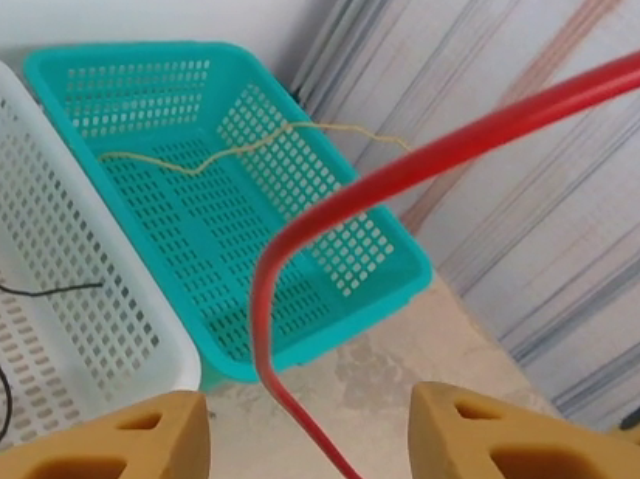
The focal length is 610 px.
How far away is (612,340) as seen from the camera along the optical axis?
707 millimetres

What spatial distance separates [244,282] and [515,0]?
44.4 cm

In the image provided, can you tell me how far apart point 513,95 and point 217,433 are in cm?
50.1

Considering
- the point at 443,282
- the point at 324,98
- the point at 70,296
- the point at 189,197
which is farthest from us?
the point at 324,98

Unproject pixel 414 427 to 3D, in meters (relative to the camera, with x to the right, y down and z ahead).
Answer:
(0.014, 0.028, 0.094)

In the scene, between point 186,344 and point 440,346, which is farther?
point 440,346

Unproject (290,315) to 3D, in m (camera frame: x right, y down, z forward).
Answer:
(-0.029, 0.073, 0.595)

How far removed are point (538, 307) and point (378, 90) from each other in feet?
1.155

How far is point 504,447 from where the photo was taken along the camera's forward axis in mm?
74

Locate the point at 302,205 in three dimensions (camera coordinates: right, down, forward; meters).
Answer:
(-0.019, -0.037, 0.650)

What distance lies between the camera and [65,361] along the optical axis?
0.454 m

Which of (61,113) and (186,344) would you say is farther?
(61,113)

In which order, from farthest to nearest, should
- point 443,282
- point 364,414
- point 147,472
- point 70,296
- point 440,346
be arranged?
1. point 443,282
2. point 440,346
3. point 364,414
4. point 70,296
5. point 147,472

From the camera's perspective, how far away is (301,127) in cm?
63.8

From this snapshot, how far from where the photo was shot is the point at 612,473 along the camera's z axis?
6.7 centimetres

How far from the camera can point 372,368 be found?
610 millimetres

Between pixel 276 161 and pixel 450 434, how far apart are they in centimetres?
60.1

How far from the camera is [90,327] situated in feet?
1.456

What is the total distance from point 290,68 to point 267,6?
0.418 ft

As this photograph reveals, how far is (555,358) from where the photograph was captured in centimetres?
75.8

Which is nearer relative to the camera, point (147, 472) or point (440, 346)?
point (147, 472)

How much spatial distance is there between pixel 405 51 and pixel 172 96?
0.322 m

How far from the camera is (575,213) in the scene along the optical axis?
698mm
